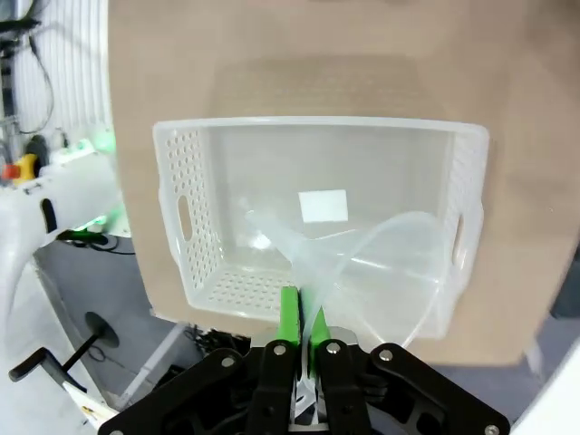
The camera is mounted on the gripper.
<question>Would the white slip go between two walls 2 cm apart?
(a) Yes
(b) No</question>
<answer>(b)</answer>
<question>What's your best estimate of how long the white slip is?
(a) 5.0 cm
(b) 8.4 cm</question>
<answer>(a)</answer>
